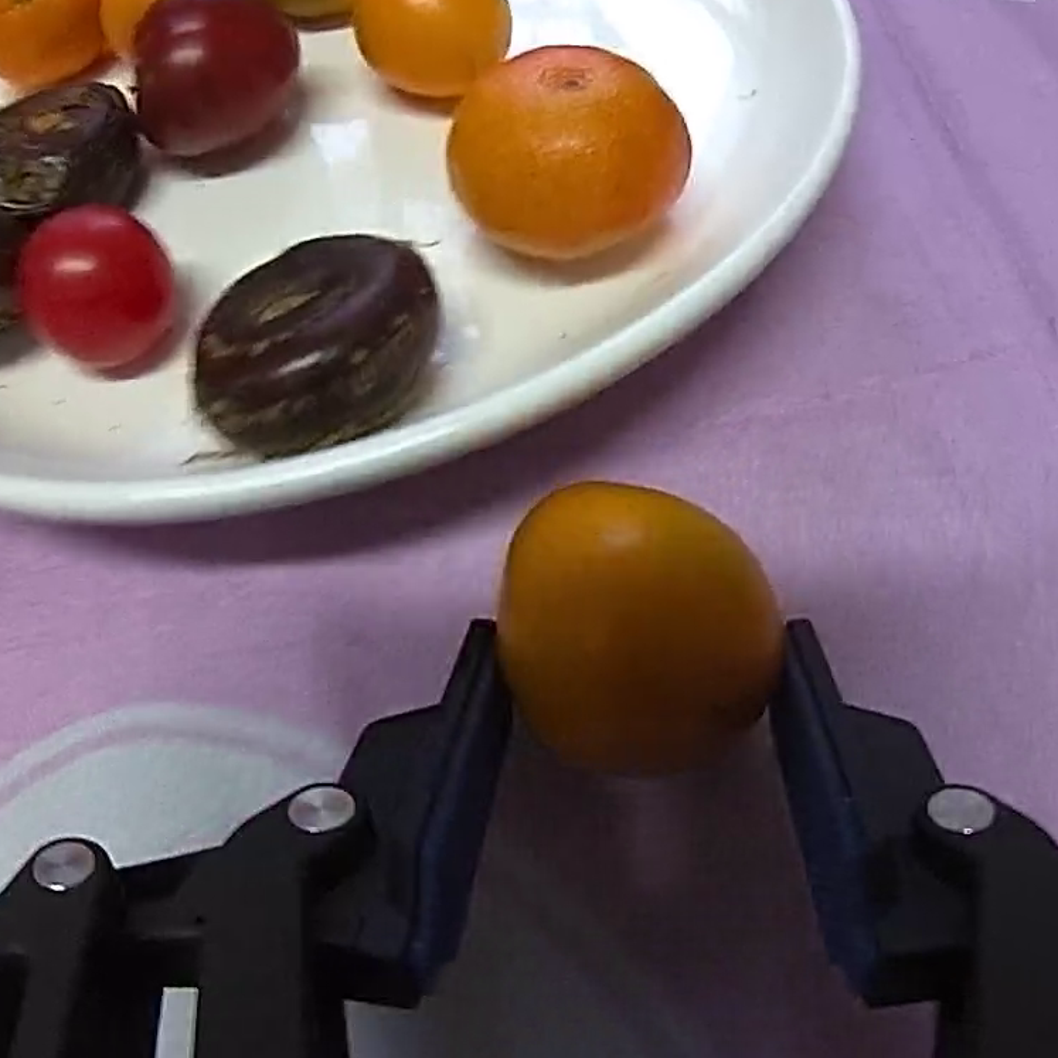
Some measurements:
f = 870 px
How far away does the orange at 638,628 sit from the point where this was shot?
3.9 inches
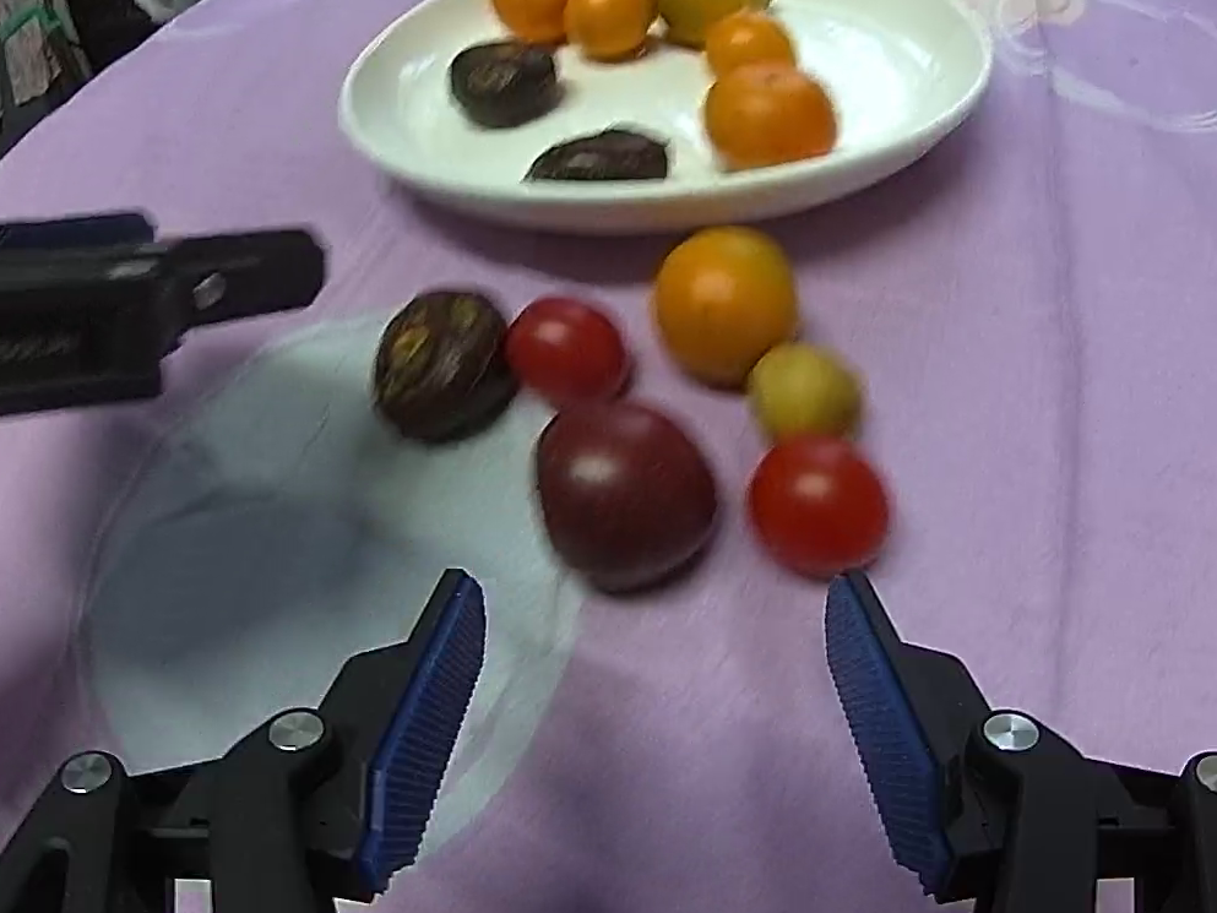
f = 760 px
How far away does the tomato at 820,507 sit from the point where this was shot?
5.7 inches
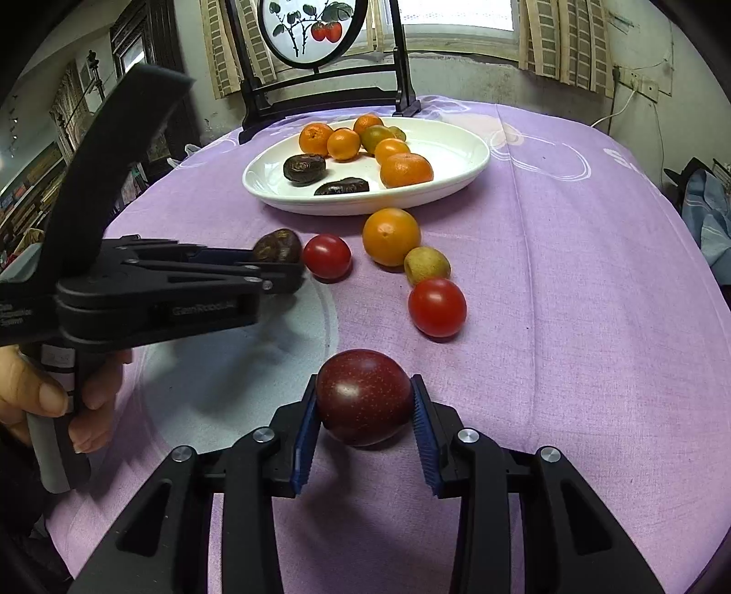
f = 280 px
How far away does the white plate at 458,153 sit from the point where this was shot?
10.5 inches
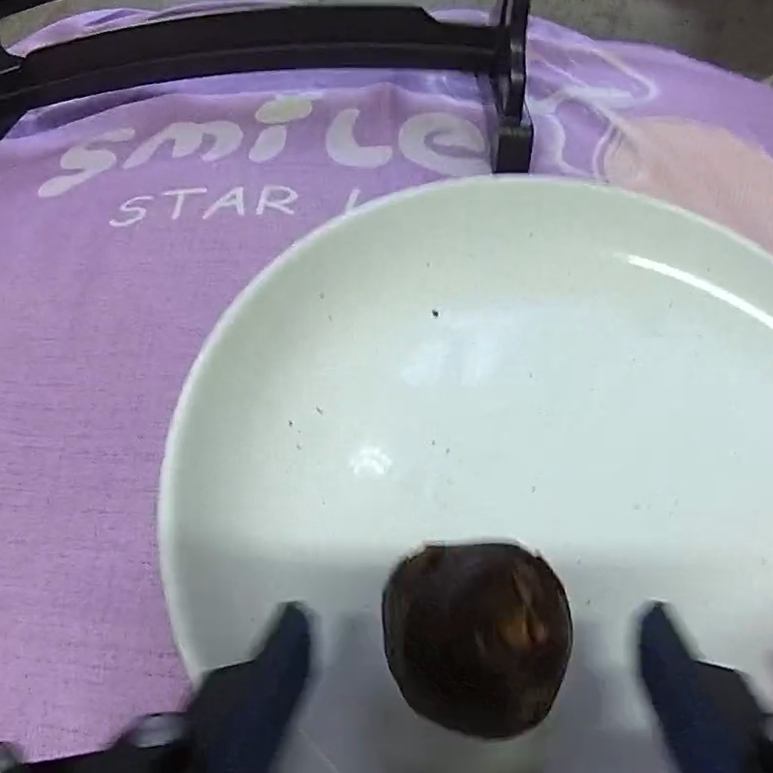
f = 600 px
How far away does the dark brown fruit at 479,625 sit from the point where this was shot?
4.6 inches
